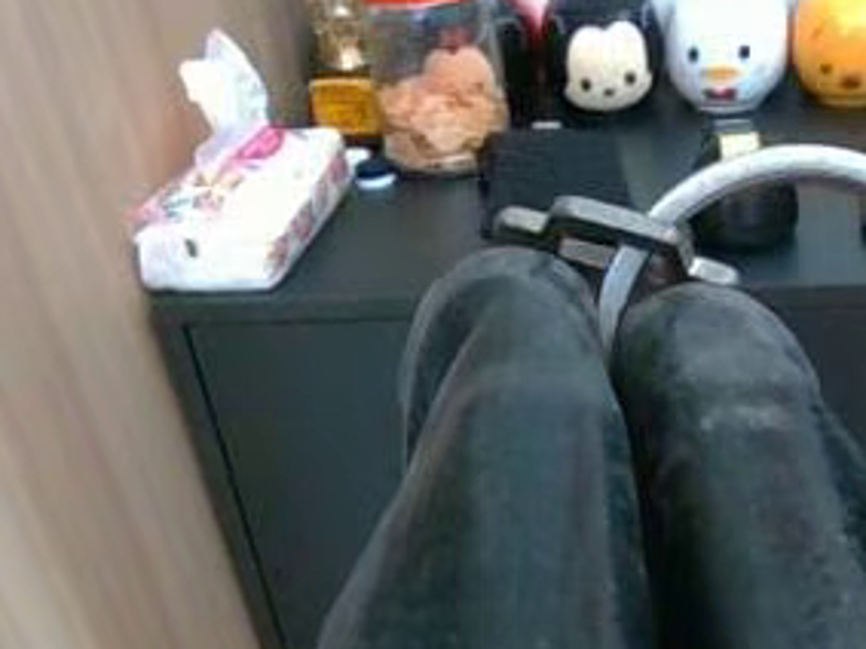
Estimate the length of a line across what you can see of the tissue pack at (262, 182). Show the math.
Real size ~ 11.1 cm
Opposite edges: (192, 162), (338, 205)
Apparent size = sqrt((338 - 192)**2 + (205 - 162)**2) = 152 px
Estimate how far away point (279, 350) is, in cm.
82.5
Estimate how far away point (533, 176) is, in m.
0.861
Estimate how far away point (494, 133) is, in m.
0.940
